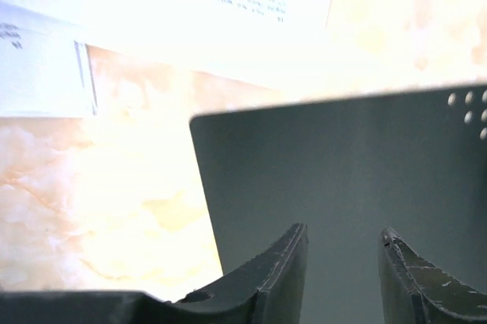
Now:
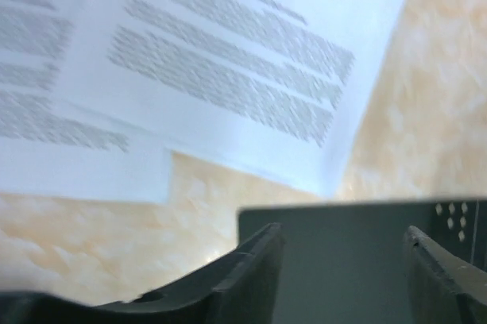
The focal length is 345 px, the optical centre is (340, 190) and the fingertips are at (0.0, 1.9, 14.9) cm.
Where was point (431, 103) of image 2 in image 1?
out of view
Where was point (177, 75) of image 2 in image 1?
out of view
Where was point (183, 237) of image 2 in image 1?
[128, 157]
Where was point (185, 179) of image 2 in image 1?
[113, 82]
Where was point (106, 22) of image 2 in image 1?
out of view
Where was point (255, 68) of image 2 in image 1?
out of view
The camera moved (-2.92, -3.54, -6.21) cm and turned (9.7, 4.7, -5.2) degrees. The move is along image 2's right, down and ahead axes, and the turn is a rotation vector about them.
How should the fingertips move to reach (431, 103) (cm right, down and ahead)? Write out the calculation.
Same point in image 1: out of view, so can't triangulate
Estimated depth ≈ 31.8 cm
Right of the camera = (x - centre x) · depth / focal length = (431 - 340) · 31.8 / 345 = 8.4 cm
Down from the camera = (y - centre y) · depth / focal length = (103 - 190) · 31.8 / 345 = -8.0 cm
Offset = (right, down, depth) - fingertips = (8.4, -8.0, 31.8) - (0.0, 1.9, 14.9) = (8.4, -9.9, 16.9) cm
Would the fingertips close on that exact spot? no
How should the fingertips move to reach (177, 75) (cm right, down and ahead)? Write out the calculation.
Same point in image 1: out of view, so can't triangulate
Estimated depth ≈ 25.1 cm
Right of the camera ≈ -12.0 cm
Down from the camera ≈ -8.5 cm
Offset = (right, down, depth) - fingertips = (-12.0, -8.5, 25.1) - (0.0, 1.9, 14.9) = (-12.0, -10.4, 10.2) cm
Would the fingertips close on that exact spot? no
